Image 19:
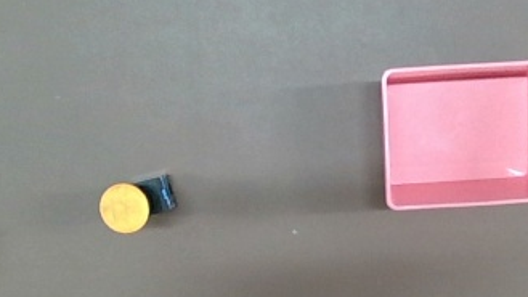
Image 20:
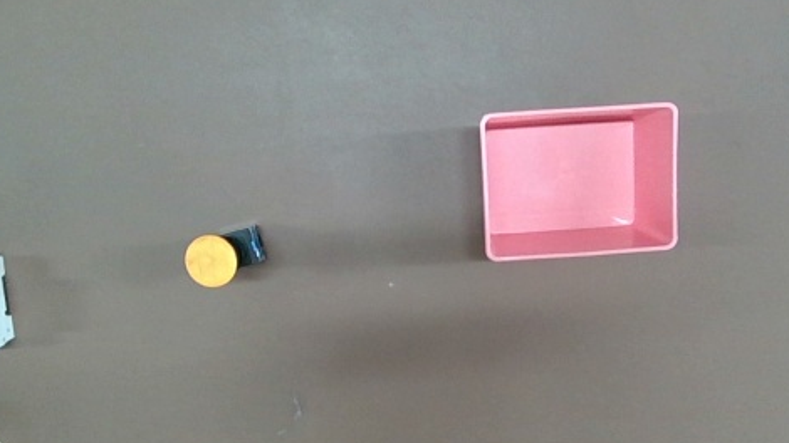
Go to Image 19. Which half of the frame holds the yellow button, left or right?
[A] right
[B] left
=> [B]
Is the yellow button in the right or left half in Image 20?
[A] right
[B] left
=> [B]
